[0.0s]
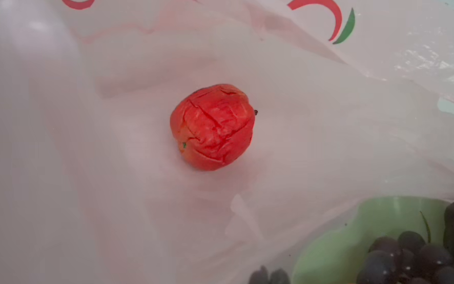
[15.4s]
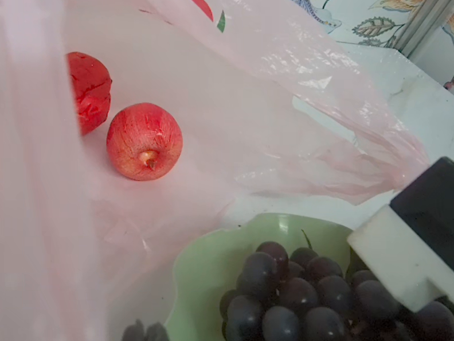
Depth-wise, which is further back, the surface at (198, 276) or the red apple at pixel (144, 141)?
It would be the red apple at pixel (144, 141).
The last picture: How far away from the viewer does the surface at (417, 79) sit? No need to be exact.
About 0.75 m.
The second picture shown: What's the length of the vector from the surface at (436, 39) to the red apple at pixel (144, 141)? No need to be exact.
About 0.78 m, straight-line.
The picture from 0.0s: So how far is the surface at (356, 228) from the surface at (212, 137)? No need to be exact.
The distance is about 0.12 m.
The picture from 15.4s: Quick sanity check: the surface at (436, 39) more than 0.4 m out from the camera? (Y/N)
Y
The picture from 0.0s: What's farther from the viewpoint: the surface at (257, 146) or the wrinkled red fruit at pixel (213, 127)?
The surface at (257, 146) sits farther back.
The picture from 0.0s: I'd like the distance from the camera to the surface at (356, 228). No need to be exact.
Approximately 0.22 m.
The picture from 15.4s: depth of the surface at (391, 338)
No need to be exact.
Roughly 0.20 m from the viewpoint.
